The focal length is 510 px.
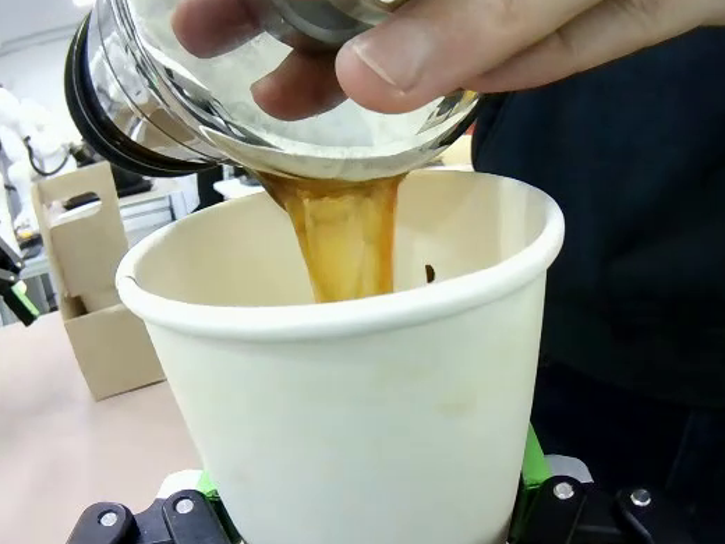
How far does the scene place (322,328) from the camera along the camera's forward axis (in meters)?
0.059

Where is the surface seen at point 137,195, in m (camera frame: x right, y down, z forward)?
(-0.850, -0.294, 1.786)

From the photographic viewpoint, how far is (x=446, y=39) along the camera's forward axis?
2.91 inches

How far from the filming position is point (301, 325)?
5.9 cm

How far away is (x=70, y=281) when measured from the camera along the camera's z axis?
50.6 cm

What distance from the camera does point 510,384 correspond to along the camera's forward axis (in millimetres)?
76

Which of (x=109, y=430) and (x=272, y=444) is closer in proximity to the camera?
(x=272, y=444)

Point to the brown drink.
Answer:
(343, 242)

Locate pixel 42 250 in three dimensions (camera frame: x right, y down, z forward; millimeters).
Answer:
(-1393, -106, 1913)

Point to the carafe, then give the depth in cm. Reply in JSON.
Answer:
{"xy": [273, 85], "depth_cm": 9.4}

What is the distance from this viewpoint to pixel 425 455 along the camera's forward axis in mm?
72

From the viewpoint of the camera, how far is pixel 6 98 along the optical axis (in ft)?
5.477

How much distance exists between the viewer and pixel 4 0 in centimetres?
310.6

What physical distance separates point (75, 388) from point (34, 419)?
0.065 m

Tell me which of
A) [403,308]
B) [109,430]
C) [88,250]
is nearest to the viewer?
[403,308]

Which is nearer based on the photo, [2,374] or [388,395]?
[388,395]

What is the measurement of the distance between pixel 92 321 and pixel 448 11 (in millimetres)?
468

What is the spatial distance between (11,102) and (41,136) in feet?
0.726

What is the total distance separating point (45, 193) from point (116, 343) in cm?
17.7

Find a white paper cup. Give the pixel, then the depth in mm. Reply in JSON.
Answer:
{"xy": [357, 420], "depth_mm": 66}
